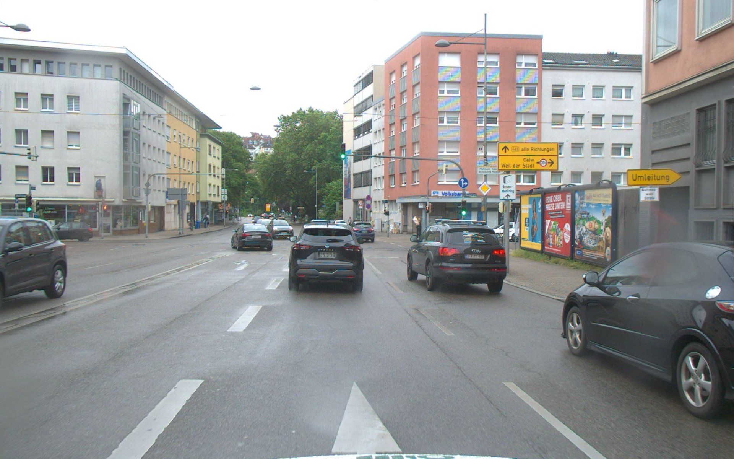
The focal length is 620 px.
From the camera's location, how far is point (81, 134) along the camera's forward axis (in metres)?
53.7

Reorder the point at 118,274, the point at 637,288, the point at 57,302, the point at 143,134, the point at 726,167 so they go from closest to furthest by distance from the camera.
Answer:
the point at 637,288, the point at 57,302, the point at 726,167, the point at 118,274, the point at 143,134

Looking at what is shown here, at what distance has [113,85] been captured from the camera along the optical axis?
179ft

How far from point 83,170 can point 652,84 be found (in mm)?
48916

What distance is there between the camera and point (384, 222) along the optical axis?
243ft

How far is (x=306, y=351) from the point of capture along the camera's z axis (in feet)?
25.8

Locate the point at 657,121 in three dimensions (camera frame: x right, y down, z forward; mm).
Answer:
(8311, -2909, 18033)

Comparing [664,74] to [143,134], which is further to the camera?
[143,134]

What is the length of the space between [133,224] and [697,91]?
175ft

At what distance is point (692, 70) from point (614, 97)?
50.5 m

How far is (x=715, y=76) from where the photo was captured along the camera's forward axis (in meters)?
14.8

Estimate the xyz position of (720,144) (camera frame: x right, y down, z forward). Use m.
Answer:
(8.38, -1.87, 14.88)

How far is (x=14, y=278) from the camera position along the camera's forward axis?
11044 mm

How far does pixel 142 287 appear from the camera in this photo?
15.3 m

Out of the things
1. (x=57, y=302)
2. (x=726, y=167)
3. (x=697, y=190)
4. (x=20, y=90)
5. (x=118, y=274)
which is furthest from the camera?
(x=20, y=90)

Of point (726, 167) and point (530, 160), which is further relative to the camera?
point (530, 160)

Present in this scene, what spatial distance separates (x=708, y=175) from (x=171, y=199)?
195 feet

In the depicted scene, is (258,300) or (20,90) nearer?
(258,300)

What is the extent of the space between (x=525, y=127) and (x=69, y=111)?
42395 millimetres

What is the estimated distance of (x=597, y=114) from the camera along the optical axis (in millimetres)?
62382

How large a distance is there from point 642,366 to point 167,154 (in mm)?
70045

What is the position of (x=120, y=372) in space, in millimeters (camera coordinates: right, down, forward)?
(-2699, 1490, 6594)

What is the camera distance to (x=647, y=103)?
1844cm
